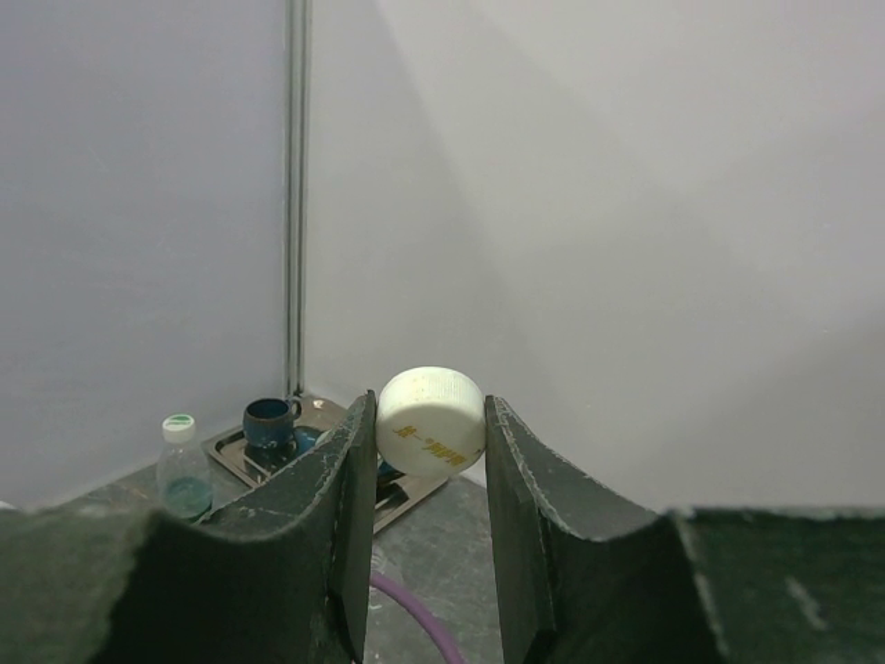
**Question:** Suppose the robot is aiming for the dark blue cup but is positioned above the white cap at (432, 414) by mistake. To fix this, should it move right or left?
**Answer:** left

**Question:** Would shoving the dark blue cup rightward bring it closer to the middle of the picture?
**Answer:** yes

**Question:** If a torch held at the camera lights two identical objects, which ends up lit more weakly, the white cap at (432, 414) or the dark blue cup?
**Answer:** the dark blue cup

